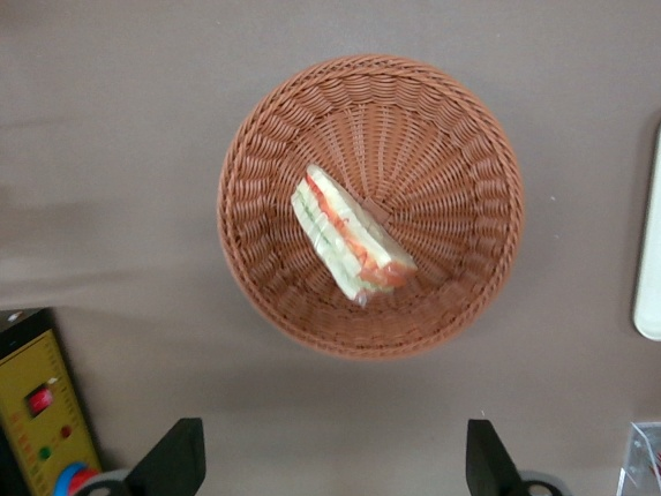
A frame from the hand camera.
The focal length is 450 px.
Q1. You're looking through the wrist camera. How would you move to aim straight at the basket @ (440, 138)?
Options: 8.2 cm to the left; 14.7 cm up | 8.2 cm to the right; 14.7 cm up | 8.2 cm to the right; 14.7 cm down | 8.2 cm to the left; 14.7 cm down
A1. 8.2 cm to the right; 14.7 cm up

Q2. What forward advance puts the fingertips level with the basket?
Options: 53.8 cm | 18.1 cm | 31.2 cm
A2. 31.2 cm

